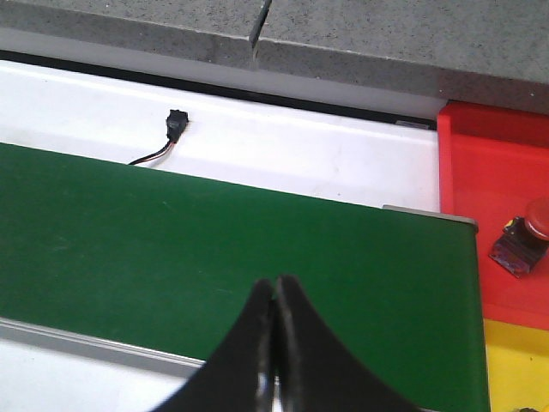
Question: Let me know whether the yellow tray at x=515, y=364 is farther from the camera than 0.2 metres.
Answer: Yes.

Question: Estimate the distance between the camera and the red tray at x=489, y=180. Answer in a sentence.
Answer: The depth of the red tray at x=489, y=180 is 0.465 metres.

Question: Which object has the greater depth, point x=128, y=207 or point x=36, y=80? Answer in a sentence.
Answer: Comparing point x=128, y=207 with point x=36, y=80, the object at greater depth is point x=36, y=80.

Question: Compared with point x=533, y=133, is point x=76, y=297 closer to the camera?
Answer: Yes.

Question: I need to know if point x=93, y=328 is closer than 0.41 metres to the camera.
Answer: Yes.

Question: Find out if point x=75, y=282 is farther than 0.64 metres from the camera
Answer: No.

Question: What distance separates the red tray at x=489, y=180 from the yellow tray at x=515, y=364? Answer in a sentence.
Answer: The direct distance between the red tray at x=489, y=180 and the yellow tray at x=515, y=364 works out to 0.196 metres.

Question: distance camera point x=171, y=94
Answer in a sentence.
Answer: The image puts point x=171, y=94 at a depth of 0.528 metres.

